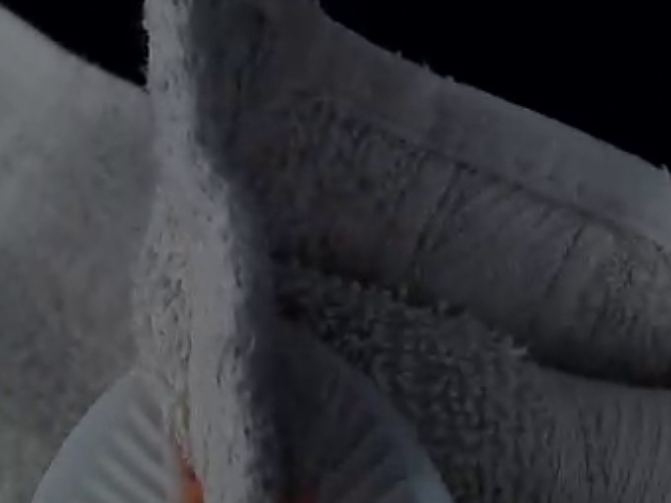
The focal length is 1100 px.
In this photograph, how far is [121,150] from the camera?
0.231 metres

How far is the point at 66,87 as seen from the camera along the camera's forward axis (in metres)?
0.238

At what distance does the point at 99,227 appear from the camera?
22.7cm

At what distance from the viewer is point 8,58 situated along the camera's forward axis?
9.65 inches

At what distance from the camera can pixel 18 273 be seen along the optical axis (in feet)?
0.744

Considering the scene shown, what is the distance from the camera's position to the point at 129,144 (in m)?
0.231

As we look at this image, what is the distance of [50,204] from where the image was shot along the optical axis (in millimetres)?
230

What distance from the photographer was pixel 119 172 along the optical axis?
0.752 ft

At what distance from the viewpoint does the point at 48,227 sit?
9.00 inches
